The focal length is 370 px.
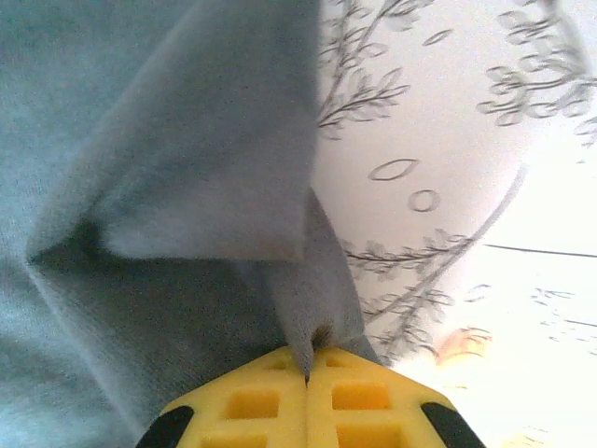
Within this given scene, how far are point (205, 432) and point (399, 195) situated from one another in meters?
0.065

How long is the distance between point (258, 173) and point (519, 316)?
8.0cm

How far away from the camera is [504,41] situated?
83 mm

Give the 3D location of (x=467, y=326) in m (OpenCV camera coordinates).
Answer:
(0.045, 0.028, 0.099)

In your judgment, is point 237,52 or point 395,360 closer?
point 237,52

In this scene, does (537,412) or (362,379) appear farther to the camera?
(537,412)

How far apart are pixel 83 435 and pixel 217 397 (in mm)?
63

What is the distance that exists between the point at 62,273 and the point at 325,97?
72mm

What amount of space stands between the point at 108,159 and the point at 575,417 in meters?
0.145

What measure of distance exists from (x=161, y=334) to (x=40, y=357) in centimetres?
3.7

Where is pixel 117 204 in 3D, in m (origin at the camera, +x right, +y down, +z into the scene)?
(-0.042, -0.004, 0.083)

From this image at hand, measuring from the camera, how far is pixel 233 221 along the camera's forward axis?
84 millimetres

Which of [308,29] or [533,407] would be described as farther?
[533,407]

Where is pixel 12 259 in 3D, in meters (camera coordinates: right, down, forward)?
(-0.070, 0.009, 0.087)

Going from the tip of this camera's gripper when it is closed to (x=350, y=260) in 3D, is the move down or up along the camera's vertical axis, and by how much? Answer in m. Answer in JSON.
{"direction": "up", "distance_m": 0.026}

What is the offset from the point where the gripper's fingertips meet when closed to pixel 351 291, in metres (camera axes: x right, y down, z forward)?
(0.012, -0.018, 0.001)

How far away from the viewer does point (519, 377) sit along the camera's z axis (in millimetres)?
103

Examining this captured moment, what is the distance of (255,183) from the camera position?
0.084m

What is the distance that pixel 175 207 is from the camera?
0.083 metres

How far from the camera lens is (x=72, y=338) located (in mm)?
84

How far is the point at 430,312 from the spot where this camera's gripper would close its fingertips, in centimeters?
3.6

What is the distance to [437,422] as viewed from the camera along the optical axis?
0.189 ft

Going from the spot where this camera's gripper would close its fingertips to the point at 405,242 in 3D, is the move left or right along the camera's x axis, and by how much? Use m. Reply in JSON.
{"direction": "right", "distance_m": 0.025}

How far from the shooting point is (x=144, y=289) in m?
0.085

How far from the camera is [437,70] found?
84mm
